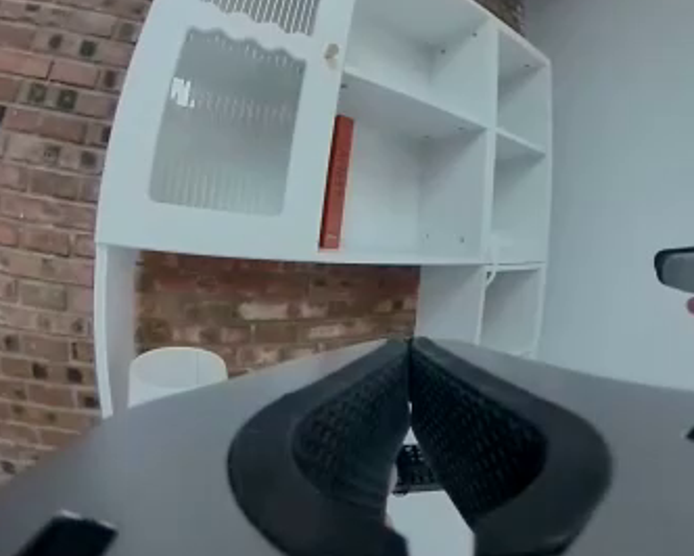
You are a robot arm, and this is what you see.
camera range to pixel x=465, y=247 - 70.9 cm
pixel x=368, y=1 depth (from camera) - 59.3 cm
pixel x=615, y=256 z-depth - 86.6 cm
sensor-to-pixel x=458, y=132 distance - 69.2 cm
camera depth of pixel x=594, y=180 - 89.5 cm
